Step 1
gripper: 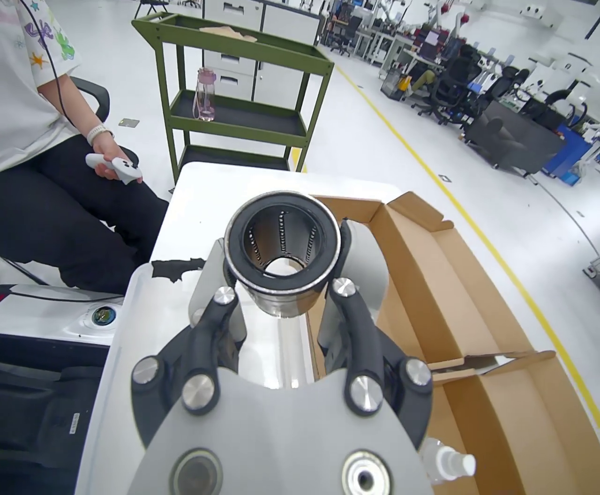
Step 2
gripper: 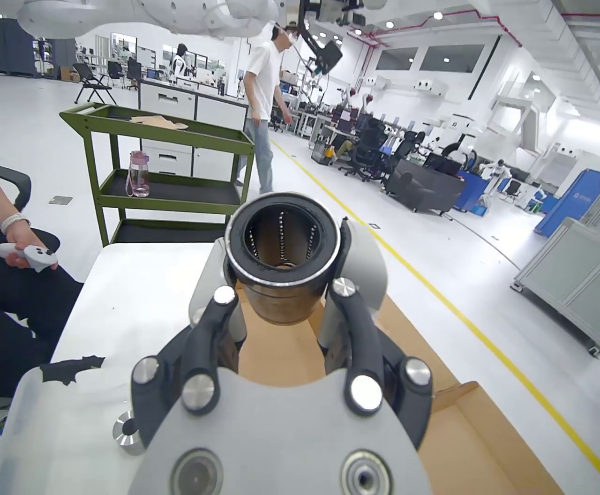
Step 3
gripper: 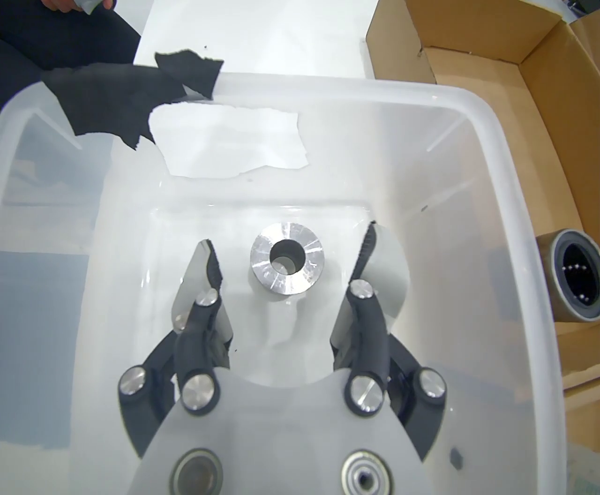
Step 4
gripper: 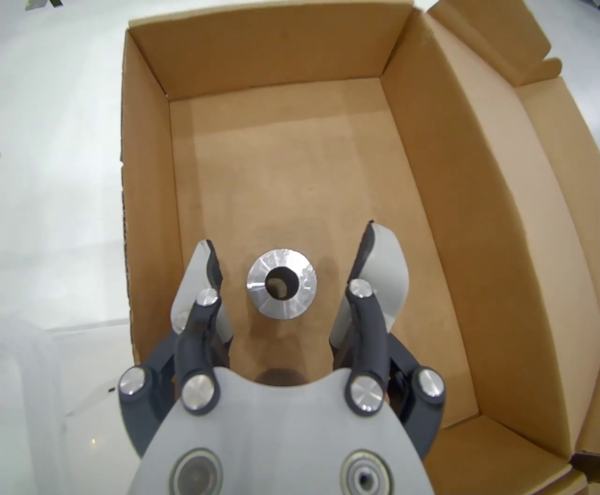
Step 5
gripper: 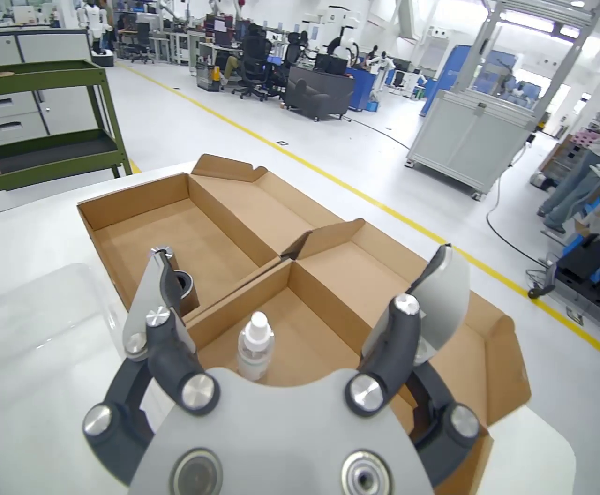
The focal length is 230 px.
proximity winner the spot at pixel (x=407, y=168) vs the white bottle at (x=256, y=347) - The white bottle at (x=256, y=347)
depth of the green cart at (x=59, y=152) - 95 centimetres
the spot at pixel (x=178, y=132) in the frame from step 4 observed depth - 19 centimetres
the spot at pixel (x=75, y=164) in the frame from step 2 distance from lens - 199 centimetres
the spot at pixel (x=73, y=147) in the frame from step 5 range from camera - 99 centimetres
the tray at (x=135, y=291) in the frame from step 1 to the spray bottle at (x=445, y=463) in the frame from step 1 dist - 34 centimetres
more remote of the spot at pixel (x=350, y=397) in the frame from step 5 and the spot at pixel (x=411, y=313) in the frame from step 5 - The spot at pixel (x=411, y=313) in the frame from step 5
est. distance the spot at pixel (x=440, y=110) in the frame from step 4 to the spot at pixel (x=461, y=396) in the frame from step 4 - 21 centimetres
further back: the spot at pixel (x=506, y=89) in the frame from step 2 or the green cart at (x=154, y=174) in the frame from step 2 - The spot at pixel (x=506, y=89) in the frame from step 2
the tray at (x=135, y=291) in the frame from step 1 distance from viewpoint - 24 centimetres
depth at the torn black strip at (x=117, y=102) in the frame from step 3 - 8 centimetres
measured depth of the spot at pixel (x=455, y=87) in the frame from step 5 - 181 centimetres
